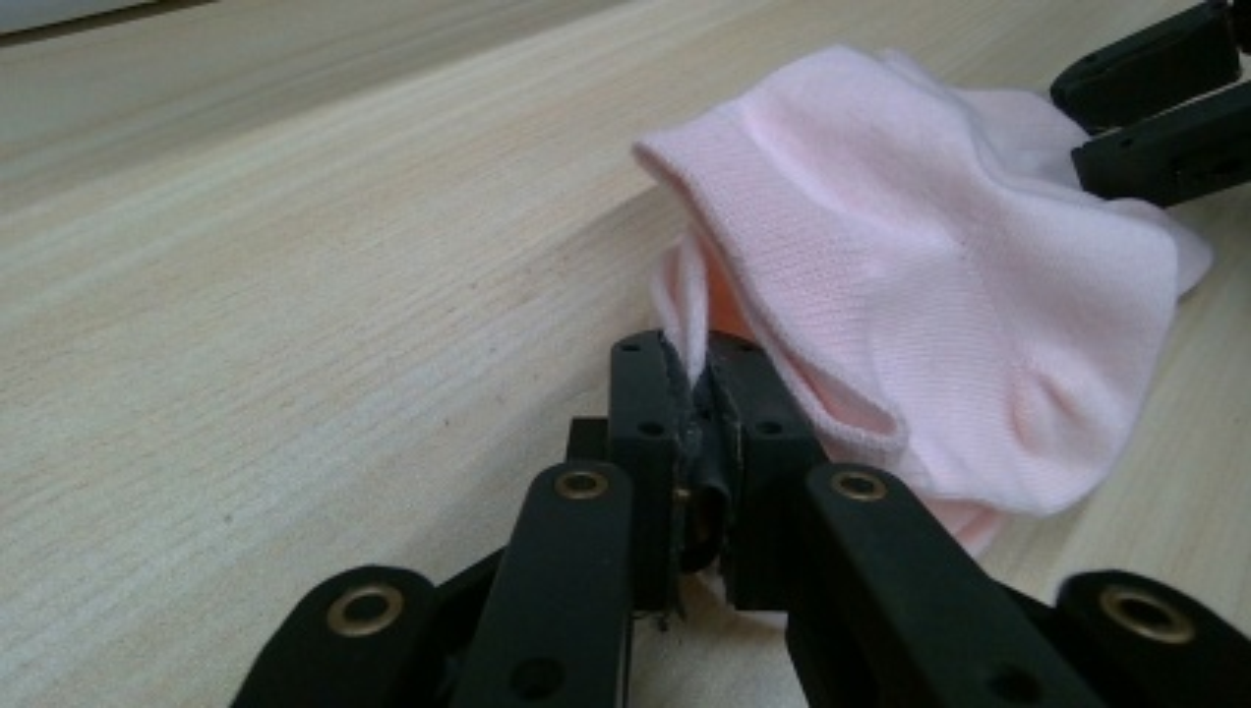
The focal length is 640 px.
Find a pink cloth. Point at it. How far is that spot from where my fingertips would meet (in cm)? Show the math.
Where the fingertips would meet: pixel (680, 397), depth ≈ 11.4 cm
Pink cloth: pixel (948, 290), depth ≈ 9.9 cm
Forward = object depth - fingertip depth = 9.9 - 11.4 = -1.5 cm
Right of the fingertips ≈ 4.0 cm
Down from the fingertips ≈ -1.7 cm
Total distance = sqrt(forward^2 + right^2 + down^2) = sqrt((-1.5)^2 + 4.0^2 + (-1.7)^2) = 4.6 cm
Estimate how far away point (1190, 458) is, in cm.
14.0
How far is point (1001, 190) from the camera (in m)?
0.10
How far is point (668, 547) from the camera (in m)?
0.07
